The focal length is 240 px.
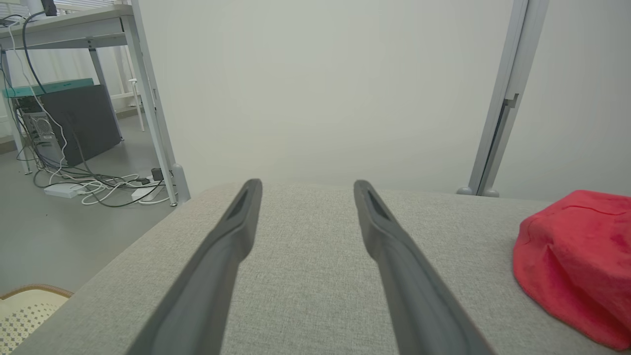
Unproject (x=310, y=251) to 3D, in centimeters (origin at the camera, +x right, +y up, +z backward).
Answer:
(-0.6, -9.6, -29.0)

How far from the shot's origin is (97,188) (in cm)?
122.2

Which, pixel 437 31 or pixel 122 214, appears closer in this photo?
pixel 437 31

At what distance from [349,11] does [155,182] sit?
1238mm

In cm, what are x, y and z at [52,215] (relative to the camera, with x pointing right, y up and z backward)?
(-120.8, -19.9, -104.0)

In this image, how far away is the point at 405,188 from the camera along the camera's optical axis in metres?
0.731

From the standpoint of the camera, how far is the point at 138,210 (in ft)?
3.501

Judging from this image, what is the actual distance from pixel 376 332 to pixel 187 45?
2.698 feet

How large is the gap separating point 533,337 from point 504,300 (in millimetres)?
36

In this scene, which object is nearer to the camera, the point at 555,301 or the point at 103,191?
the point at 555,301

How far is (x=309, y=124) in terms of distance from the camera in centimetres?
71.5

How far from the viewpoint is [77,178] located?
1310 millimetres

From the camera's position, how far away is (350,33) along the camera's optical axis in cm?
59.3

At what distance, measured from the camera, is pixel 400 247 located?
0.070 meters

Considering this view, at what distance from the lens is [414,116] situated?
642 mm

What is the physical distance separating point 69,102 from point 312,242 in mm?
1941

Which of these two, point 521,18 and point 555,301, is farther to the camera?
point 521,18

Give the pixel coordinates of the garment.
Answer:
(576, 256)
